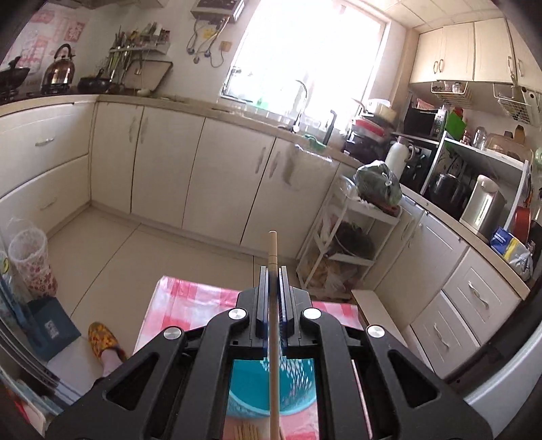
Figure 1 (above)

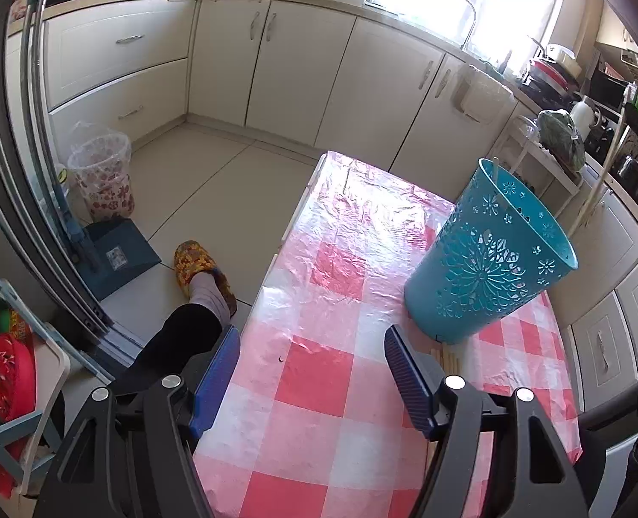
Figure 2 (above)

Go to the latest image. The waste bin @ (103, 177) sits 54 cm from the camera.
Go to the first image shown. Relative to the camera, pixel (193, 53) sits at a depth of 112 cm.
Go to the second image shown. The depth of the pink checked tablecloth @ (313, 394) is 18 cm.
